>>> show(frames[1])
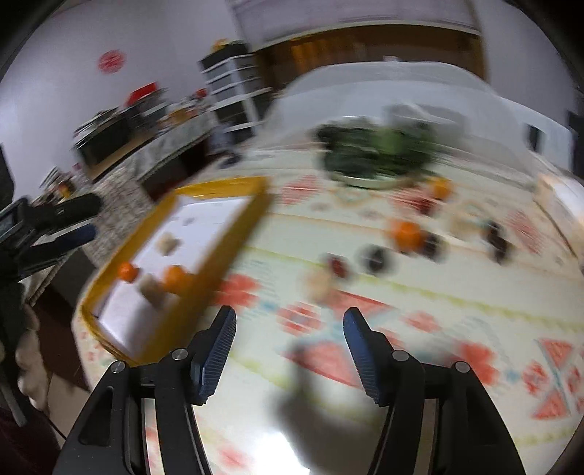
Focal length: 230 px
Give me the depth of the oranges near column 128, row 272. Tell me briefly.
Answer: The depth is 11.5 inches.
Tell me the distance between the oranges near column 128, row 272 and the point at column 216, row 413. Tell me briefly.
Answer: It's about 10.4 inches.
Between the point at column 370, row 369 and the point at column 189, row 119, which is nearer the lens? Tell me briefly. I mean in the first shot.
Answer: The point at column 370, row 369 sits closer.
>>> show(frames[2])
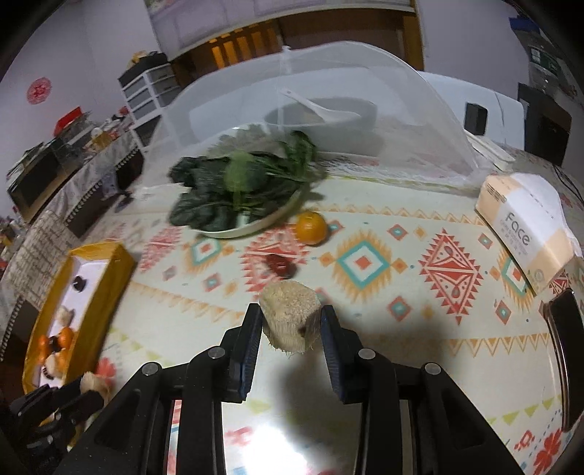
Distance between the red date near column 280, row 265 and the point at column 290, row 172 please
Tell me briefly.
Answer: About 4.5 inches apart.
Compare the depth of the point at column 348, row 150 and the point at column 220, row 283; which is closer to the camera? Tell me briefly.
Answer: The point at column 220, row 283 is the nearer one.
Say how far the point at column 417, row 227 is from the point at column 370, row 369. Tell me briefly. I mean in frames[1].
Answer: About 7.0 inches, straight-line.
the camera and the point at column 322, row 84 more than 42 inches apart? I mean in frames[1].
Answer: no
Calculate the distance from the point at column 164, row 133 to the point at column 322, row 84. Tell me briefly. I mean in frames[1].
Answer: Around 48.2 inches.
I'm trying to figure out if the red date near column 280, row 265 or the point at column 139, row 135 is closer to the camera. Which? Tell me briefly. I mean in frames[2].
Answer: That would be the red date near column 280, row 265.
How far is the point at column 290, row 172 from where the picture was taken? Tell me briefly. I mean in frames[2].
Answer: 9.9 inches.
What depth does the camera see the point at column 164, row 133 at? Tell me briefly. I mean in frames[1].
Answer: Estimated at 46.0 inches.
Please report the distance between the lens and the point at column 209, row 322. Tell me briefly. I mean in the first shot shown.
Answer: Looks like 8.8 inches.
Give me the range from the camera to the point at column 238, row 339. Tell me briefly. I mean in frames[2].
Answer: 3.4 inches from the camera.
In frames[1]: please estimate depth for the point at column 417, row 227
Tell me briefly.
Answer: Looks like 7.9 inches.
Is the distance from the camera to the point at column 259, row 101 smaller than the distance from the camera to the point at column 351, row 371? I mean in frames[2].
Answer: no
